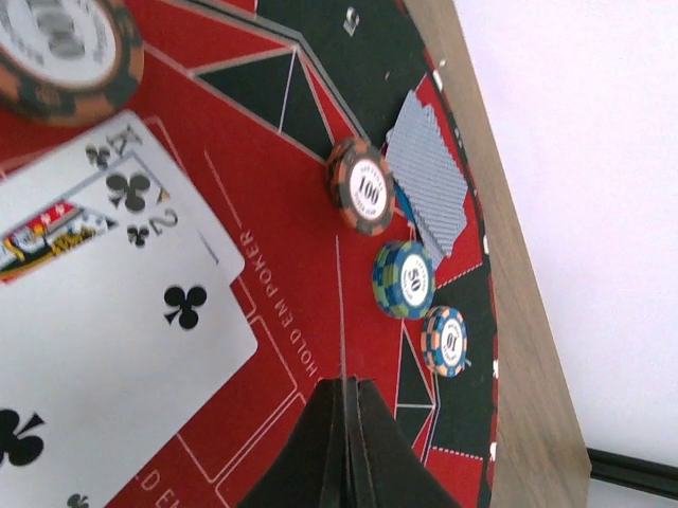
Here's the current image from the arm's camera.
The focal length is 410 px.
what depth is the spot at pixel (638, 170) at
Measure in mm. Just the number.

343

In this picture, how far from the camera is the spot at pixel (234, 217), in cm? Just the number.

14.7

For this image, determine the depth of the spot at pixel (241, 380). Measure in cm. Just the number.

14.4

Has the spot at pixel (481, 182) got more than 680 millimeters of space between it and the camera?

No.

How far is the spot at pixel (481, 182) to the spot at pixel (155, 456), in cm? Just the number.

29.2

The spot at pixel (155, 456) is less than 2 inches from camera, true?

No.

